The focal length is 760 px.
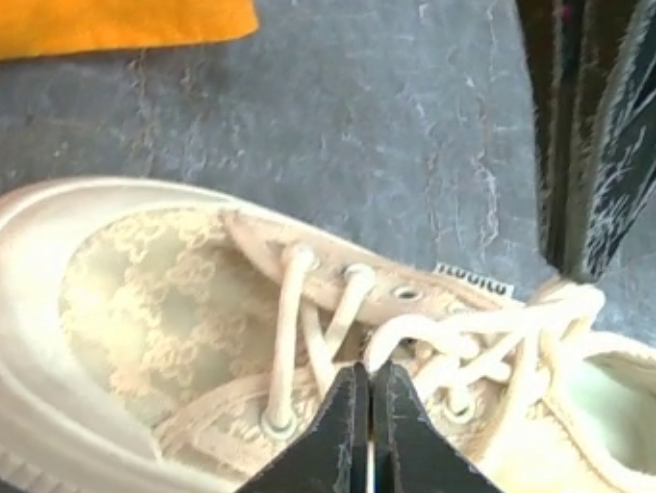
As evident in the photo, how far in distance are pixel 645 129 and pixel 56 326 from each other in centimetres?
14.1

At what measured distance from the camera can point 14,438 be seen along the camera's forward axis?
0.593 ft

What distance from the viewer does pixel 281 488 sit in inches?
3.42

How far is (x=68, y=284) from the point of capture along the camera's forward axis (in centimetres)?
18.8

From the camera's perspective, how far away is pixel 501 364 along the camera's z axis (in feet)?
0.63

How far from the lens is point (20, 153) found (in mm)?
256

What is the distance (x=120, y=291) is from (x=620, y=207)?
125mm

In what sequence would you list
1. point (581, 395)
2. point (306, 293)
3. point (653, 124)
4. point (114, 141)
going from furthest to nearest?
point (114, 141) > point (581, 395) > point (306, 293) > point (653, 124)

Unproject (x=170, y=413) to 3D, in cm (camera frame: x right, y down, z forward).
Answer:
(-3.9, 4.1, 18.7)

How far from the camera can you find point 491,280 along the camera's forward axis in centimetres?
30.9

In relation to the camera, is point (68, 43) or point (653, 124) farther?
point (68, 43)

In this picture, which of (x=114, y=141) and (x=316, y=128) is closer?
(x=114, y=141)

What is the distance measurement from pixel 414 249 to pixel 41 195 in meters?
0.15

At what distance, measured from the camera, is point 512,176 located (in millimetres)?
344

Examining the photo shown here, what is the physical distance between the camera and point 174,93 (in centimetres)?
29.1

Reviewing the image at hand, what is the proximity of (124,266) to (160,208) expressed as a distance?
0.02 meters

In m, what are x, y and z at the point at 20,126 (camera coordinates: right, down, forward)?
(-0.102, -0.040, 0.260)
